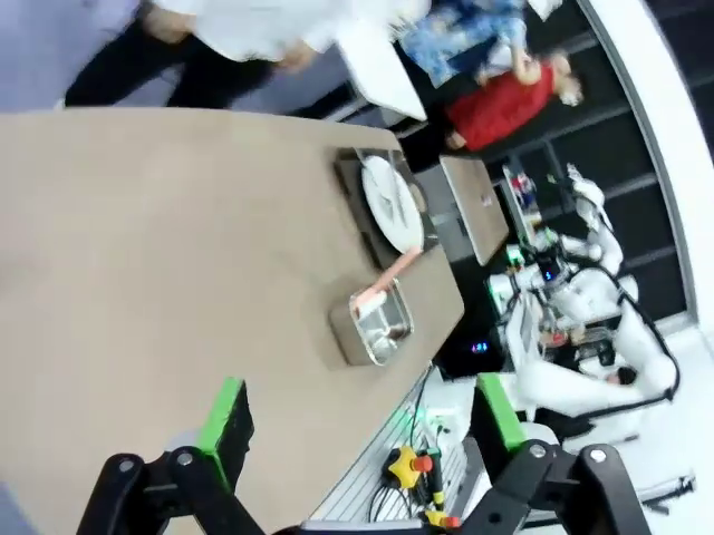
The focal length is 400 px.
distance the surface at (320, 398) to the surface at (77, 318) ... 364 millimeters
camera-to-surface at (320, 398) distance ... 582 millimeters
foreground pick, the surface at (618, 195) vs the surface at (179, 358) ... the surface at (179, 358)
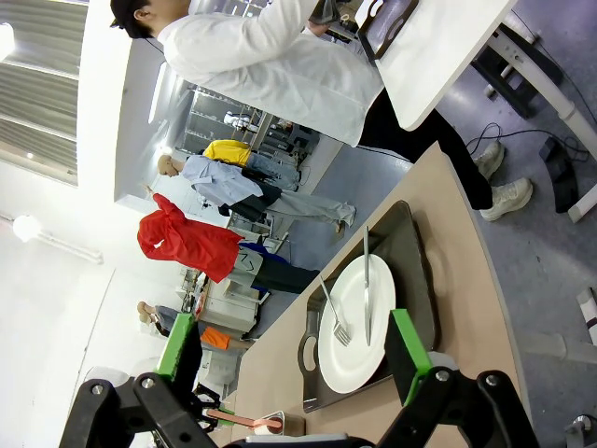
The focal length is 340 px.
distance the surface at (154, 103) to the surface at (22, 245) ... 3061 millimeters
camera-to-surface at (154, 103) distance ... 4204 millimeters
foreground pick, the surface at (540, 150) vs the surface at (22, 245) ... the surface at (540, 150)
